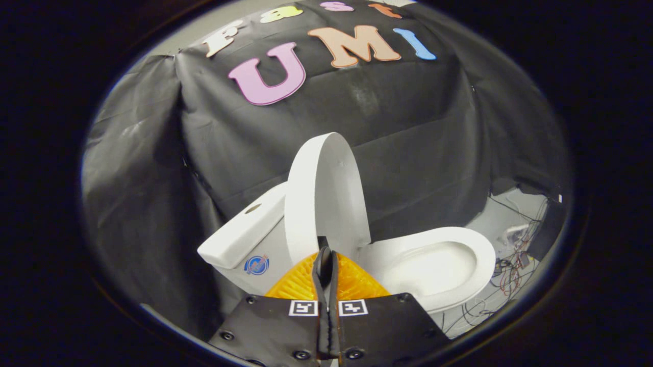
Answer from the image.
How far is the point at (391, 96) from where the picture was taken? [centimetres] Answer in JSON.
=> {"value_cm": 53.3}
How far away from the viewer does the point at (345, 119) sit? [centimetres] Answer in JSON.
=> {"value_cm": 56.5}
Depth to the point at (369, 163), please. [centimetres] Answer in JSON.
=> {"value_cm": 62.6}
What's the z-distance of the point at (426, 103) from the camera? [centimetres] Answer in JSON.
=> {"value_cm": 54.9}
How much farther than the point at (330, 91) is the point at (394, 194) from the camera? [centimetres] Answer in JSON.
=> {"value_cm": 15.9}
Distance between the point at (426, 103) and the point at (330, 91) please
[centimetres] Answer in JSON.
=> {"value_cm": 42.4}
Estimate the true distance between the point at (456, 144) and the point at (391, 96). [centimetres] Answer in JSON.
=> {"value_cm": 43.3}
